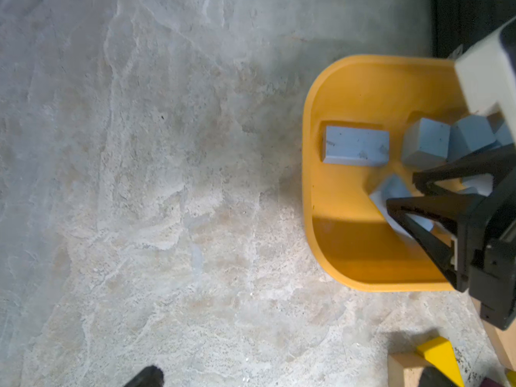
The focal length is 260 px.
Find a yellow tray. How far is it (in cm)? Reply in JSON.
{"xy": [372, 91], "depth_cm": 22.4}
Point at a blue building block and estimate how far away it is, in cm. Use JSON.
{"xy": [428, 134], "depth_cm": 23.2}
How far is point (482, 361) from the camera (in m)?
0.258
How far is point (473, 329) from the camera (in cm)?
25.9
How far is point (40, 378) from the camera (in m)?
0.214
